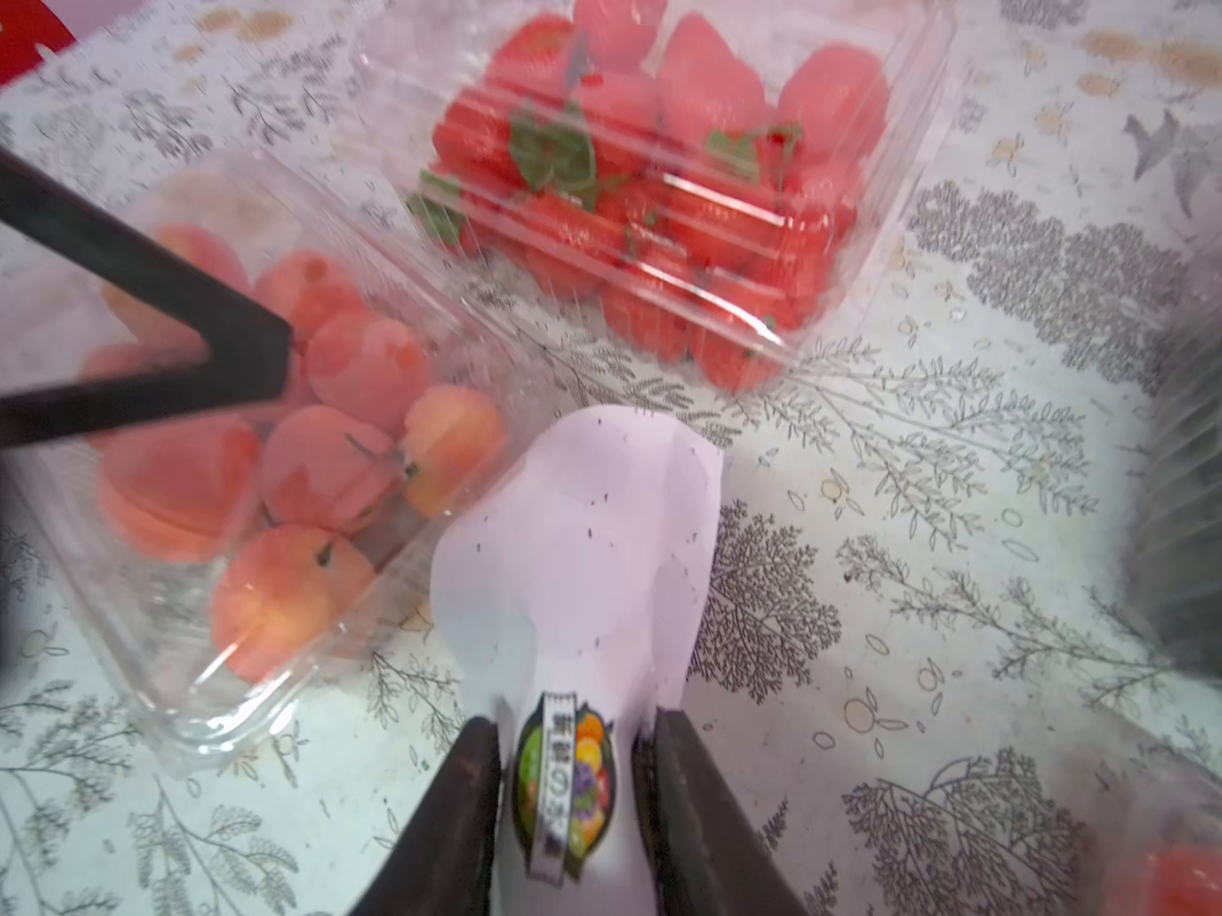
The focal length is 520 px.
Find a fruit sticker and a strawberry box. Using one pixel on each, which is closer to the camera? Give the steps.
Fruit sticker: pixel (563, 774), depth ≈ 7.3 cm
Strawberry box: pixel (666, 152), depth ≈ 19.3 cm
Comparison: 7.3 < 19.3
Closer to the camera: fruit sticker
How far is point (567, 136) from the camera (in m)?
0.198
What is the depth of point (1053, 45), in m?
0.302
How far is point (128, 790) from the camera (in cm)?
16.9
